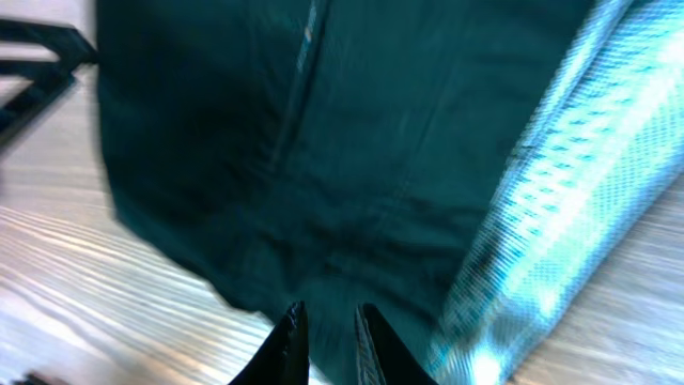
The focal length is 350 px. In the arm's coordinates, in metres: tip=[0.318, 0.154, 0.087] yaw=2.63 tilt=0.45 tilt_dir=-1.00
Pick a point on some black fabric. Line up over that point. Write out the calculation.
Black fabric: at (305, 166)
Spot straight below the gripper: (412, 219)
Offset right in the picture ≈ -0.064 m
Offset up in the picture ≈ 0.025 m
Picture right, in the arm's axes = (cos(yaw), sin(yaw)) = (cos(2.63), sin(2.63)) = (-0.872, 0.490)
Picture up, in the arm's axes = (-sin(yaw), cos(yaw)) = (-0.490, -0.872)
Move = offset right * picture right + offset up * picture up = -0.064 * (-0.872, 0.490) + 0.025 * (-0.490, -0.872) = (0.044, -0.053) m
Goal = tip + move = (0.318, 0.154) + (0.044, -0.053) = (0.362, 0.101) m
Length of the move = sqrt(0.044^2 + (-0.053)^2) = 0.069 m
Lined up before moving (within 0.02 m)? 0.069 >= 0.02, so no
